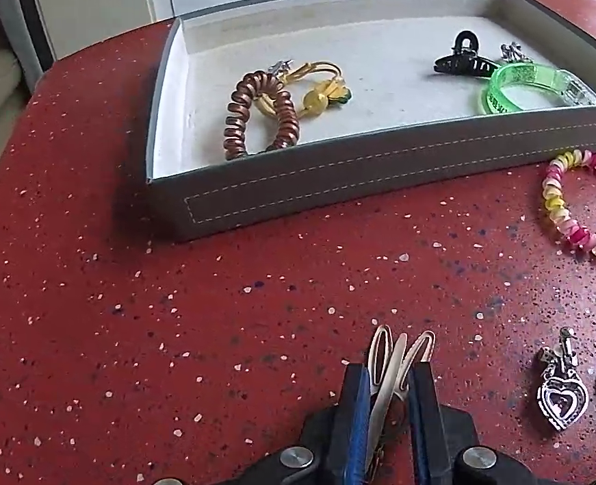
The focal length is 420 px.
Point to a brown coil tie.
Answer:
[259,121]

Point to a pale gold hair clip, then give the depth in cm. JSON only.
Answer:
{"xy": [396, 357], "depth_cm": 13.2}

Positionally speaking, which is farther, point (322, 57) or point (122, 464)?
point (322, 57)

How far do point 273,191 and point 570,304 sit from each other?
128 millimetres

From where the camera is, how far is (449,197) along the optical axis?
0.182m

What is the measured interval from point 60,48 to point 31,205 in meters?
0.810

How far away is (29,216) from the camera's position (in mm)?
222

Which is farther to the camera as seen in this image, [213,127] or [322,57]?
[322,57]

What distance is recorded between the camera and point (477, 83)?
0.239 m

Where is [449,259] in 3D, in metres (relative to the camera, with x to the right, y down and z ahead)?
(0.060, 0.007, 0.160)

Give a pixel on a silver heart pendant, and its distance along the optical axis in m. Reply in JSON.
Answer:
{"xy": [560, 399], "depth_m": 0.114}

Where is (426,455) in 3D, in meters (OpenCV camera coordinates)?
(0.024, 0.043, 0.074)

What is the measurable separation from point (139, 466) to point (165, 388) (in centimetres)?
3.0

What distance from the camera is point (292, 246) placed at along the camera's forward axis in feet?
0.575

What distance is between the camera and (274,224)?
0.605 ft

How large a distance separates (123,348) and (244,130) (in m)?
0.116

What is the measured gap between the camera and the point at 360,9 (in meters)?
0.311

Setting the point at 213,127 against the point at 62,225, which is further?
the point at 213,127

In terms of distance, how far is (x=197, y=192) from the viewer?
0.165 m

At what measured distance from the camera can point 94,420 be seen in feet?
0.453

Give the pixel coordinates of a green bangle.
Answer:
(529, 87)

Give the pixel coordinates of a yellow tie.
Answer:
(321,97)
